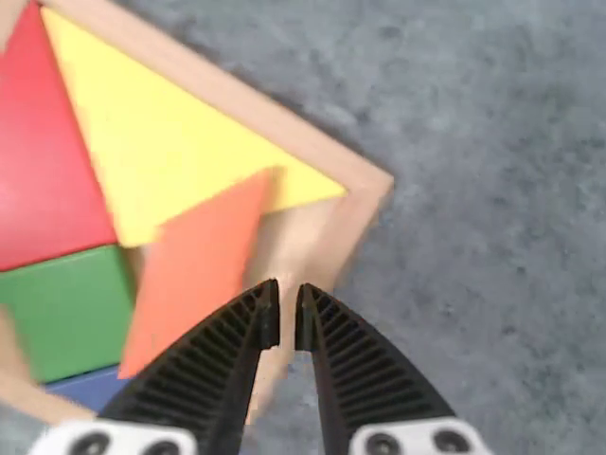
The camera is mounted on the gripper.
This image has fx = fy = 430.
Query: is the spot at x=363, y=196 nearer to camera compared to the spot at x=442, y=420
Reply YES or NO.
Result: NO
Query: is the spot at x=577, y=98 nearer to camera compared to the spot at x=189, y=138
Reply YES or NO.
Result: NO
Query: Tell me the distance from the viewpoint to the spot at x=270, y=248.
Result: 137 mm
